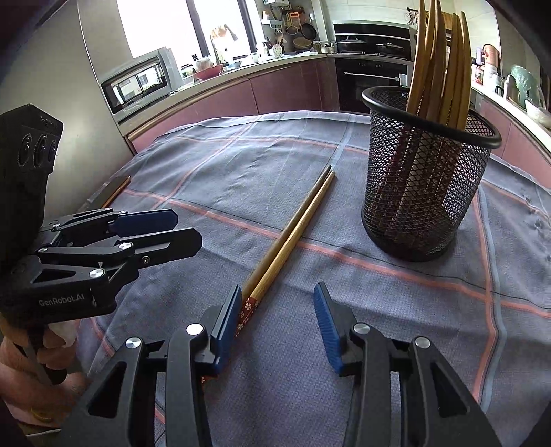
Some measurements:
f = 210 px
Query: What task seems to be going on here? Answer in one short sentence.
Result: The gripper seems to be picking up chopsticks from the table, perhaps to put them in the mesh cup.
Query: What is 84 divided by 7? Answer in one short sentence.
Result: 84 divided by 7 is 12.
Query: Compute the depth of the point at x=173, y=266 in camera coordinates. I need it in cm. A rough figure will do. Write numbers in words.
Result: Fifteen centimetres.
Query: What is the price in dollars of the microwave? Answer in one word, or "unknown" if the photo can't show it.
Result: Unknown
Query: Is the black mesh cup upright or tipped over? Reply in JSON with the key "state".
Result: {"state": "upright"}
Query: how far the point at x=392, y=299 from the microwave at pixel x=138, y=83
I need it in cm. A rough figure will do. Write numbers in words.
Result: One hundred one centimetres.
